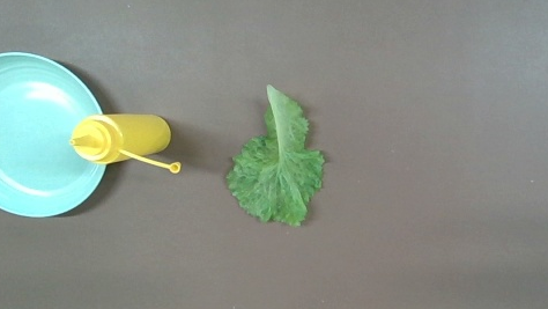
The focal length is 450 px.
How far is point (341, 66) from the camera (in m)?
0.546
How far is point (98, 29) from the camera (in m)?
0.539
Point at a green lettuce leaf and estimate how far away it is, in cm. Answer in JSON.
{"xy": [280, 164], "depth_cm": 55.2}
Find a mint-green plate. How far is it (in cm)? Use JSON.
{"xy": [23, 134], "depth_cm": 55.9}
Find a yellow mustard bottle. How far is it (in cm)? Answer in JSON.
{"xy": [126, 134], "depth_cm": 43.0}
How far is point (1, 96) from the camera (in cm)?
54.9
